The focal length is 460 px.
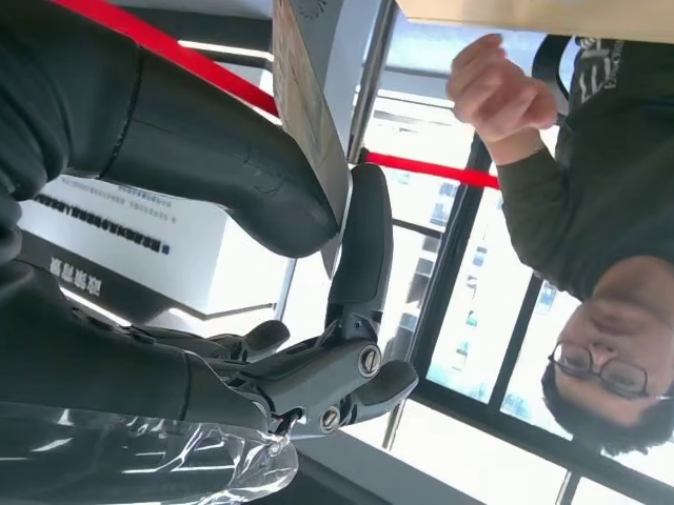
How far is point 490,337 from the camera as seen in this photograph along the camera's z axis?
3124 mm

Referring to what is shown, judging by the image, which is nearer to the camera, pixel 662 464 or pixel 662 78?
pixel 662 78

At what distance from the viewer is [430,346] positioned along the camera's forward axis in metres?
3.225

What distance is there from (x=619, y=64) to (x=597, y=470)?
9.426 feet

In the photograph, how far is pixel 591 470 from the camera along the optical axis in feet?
9.216

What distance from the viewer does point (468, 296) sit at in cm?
320.5

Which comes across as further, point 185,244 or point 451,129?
point 451,129

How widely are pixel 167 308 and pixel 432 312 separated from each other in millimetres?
1854

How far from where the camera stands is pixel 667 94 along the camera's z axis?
2.315 ft

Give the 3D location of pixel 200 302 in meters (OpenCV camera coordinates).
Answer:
(-0.622, 0.229, 2.062)

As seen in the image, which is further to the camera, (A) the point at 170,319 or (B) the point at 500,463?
(B) the point at 500,463

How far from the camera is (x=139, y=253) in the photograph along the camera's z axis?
84.18 inches

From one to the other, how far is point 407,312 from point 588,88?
2.661m

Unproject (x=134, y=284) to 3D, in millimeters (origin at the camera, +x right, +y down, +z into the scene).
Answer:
(-968, 154, 2152)

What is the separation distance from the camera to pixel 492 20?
1.940 feet

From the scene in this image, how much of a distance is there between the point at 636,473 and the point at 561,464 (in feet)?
1.346

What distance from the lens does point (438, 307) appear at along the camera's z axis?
321.5cm
